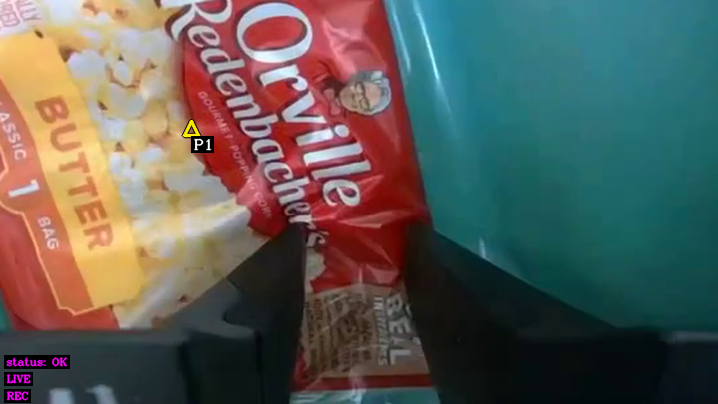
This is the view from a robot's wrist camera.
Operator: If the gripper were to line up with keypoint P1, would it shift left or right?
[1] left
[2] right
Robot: 1
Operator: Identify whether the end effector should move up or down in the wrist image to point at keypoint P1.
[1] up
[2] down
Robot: 1
